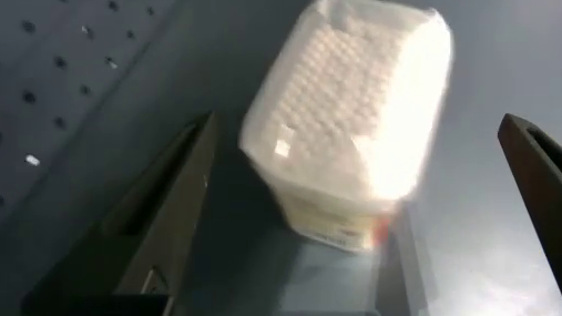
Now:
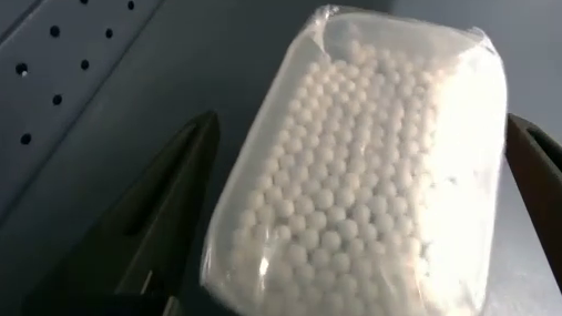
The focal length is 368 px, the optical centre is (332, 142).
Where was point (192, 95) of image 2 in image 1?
[217, 65]
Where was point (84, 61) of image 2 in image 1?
[129, 32]
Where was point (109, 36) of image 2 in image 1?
[150, 13]
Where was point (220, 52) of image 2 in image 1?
[241, 32]
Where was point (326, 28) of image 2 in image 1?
[328, 4]
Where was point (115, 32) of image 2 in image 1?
[155, 10]
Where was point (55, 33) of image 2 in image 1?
[110, 7]
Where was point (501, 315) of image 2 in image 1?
[451, 241]
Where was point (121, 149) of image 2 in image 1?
[157, 104]
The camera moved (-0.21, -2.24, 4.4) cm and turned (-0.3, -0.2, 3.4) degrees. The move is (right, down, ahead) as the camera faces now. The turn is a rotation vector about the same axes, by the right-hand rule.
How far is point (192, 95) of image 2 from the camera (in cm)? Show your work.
In image 1: (217, 65)
Lens distortion: small
Without the rotation = (217, 65) rotated by (0.3, 0.2, -3.4) degrees = (214, 70)
Parallax in y = 70 - 95 = -25 px
Pixels from centre = 70 - 142 = -72 px
Depth = (focal length * move down - pixels from centre * move ahead) / parallax = (368 * (-2.24) - (-72) * 4.4) / (-25) = (-824.32 - (-316.8)) / (-25) = -507.52 / (-25) = 20.3 cm
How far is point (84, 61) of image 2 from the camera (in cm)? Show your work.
In image 1: (129, 32)
Lens distortion: small
Without the rotation = (129, 32) rotated by (0.3, 0.2, -3.4) degrees = (124, 42)
Parallax in x = 124 - 84 = 40 px
Pixels from centre = 124 - 332 = -208 px
Depth = (focal length * move right - pixels from centre * move ahead) / parallax = (368 * (-0.21) - (-208) * 4.4) / 40 = (-77.28 - (-915.2)) / 40 = 837.92 / 40 = 20.9 cm
